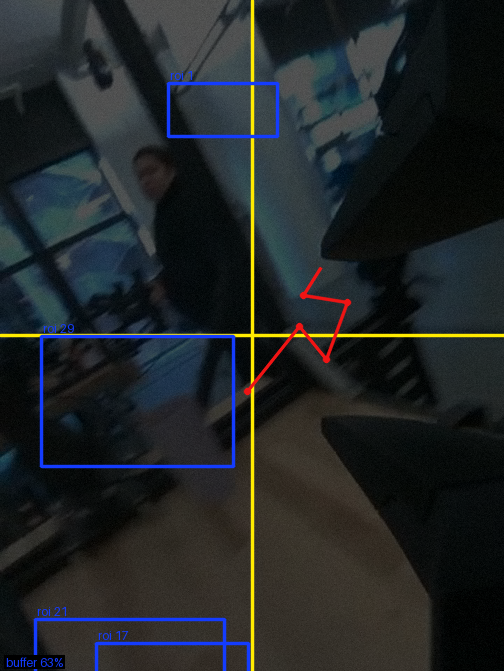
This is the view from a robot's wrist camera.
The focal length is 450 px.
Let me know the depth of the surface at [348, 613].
0.330 metres
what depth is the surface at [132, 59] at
0.604 metres
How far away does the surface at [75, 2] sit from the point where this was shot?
3.509 metres
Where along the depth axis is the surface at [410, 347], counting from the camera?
0.803 metres
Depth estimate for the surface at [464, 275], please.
3.156 metres
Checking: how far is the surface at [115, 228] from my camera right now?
4.248 metres
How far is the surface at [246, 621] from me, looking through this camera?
0.368 metres
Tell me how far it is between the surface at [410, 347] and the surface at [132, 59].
0.607 metres
